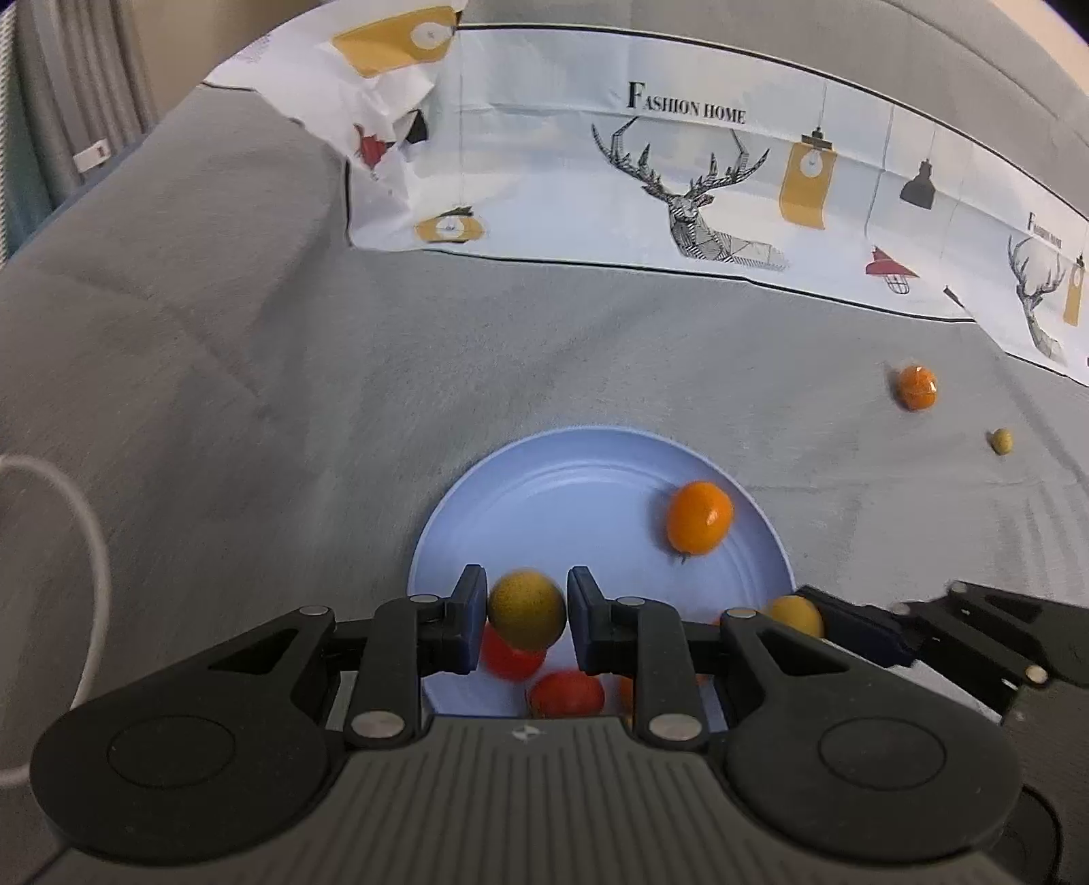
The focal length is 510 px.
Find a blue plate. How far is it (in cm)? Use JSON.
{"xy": [553, 502], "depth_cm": 27.1}
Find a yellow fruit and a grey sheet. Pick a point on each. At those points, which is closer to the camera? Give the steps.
Yellow fruit: pixel (527, 610), depth ≈ 12.5 cm
Grey sheet: pixel (263, 401), depth ≈ 22.2 cm
Comparison: 12.5 < 22.2
Closer to the camera: yellow fruit
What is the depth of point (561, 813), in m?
0.04
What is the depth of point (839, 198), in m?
0.45
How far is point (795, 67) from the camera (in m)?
0.35
